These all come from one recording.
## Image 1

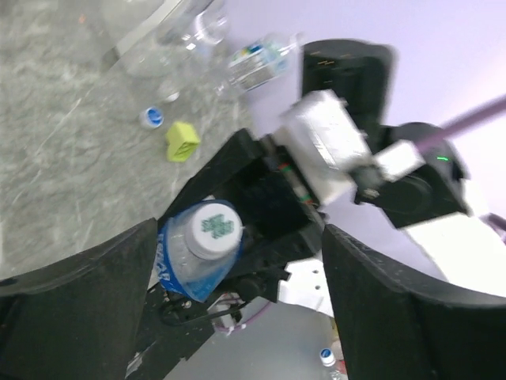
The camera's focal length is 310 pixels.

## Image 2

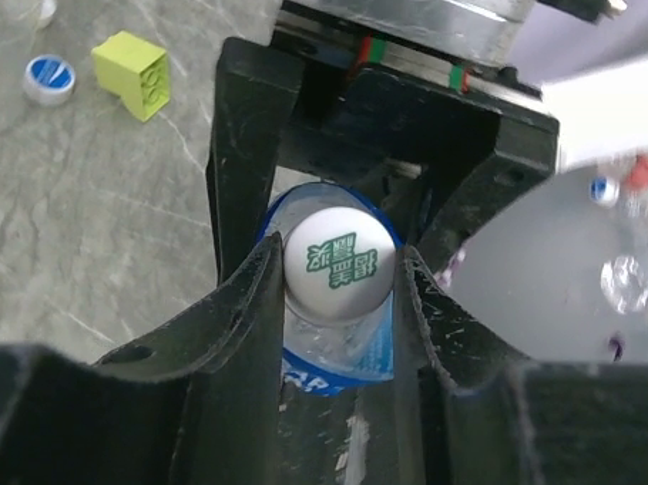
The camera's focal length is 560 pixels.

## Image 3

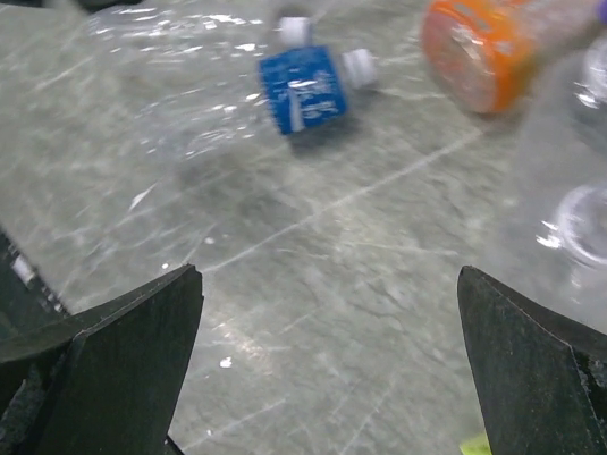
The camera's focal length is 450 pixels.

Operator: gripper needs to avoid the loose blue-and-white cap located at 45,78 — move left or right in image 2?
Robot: right
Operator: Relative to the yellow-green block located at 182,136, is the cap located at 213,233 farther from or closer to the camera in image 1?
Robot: closer
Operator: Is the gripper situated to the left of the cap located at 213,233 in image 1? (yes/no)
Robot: no
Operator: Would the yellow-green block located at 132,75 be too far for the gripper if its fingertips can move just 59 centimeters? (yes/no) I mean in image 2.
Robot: no
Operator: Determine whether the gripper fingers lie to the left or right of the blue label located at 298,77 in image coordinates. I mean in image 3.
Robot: right
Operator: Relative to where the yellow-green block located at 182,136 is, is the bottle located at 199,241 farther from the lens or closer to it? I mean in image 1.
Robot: closer
